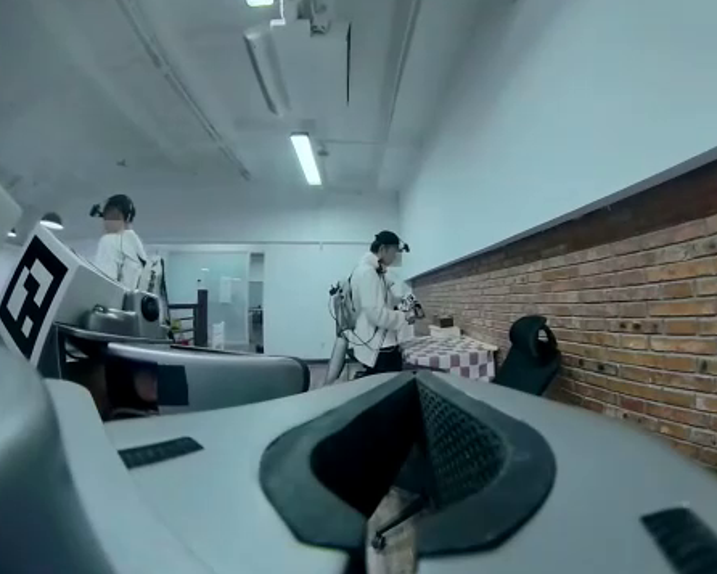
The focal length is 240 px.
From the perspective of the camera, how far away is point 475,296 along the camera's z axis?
1.83m

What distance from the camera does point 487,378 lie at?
1449 mm

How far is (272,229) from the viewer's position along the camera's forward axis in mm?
4407

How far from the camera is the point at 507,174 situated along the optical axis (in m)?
1.06

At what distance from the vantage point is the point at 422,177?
2793mm

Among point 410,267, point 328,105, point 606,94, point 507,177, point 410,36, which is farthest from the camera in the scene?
point 410,267

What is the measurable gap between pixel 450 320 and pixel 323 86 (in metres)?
2.37

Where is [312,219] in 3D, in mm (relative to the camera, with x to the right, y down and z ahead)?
(-865, -1214, 4390)

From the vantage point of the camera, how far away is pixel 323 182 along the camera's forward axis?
13.779ft

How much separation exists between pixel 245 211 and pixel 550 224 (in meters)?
4.81

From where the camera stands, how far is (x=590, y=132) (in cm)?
49.5

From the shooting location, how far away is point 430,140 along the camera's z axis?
236.7 centimetres

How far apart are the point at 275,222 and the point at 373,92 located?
2970 millimetres

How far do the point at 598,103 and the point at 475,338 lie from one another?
1.79 meters

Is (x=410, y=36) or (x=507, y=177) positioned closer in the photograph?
(x=507, y=177)

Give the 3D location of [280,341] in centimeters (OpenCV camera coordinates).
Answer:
(-138.6, 97.2, 436.8)

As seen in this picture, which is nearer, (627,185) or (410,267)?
(627,185)

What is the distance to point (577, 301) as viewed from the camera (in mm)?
796

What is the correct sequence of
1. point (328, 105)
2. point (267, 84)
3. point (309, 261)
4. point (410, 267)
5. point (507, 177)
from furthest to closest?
point (309, 261) > point (410, 267) > point (328, 105) > point (267, 84) > point (507, 177)

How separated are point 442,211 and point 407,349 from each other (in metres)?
1.31

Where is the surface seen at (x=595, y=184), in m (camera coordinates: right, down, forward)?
(0.800, -0.336, 0.531)

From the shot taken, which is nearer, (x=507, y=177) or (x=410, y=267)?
(x=507, y=177)

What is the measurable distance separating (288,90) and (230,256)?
342.7 centimetres
